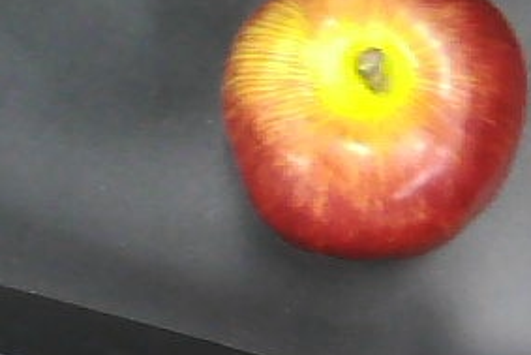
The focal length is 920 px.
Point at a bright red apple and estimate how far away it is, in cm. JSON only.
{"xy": [376, 81], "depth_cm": 21.5}
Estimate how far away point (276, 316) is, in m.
0.297
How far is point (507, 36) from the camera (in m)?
0.222
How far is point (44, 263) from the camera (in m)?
0.307
